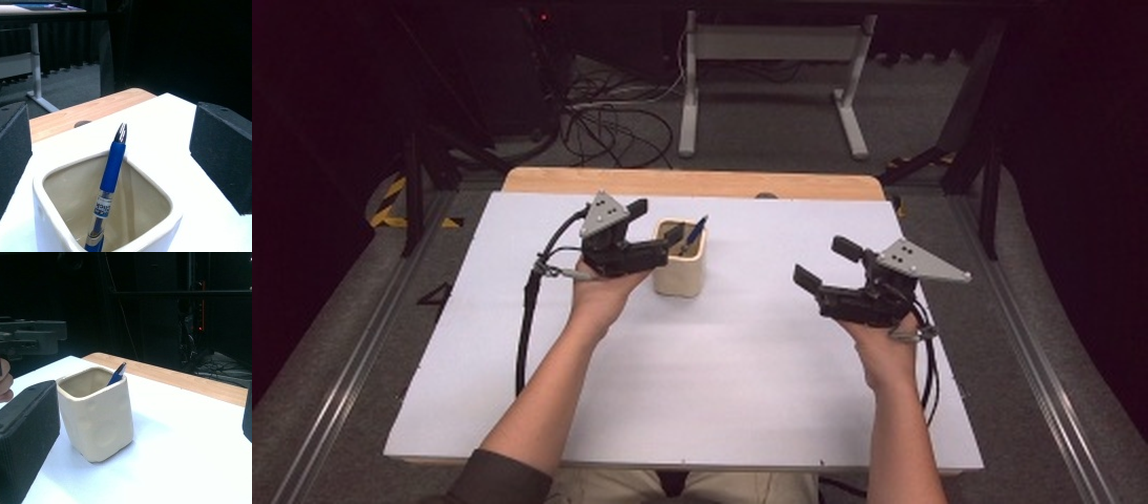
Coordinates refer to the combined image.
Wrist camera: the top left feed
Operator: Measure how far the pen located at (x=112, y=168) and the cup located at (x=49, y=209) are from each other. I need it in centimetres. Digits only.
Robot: 5.8
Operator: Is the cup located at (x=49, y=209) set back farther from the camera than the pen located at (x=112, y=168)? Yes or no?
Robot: no
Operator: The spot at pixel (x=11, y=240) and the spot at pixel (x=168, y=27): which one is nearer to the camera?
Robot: spot at pixel (x=11, y=240)
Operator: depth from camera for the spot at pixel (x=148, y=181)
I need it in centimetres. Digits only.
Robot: 16.8
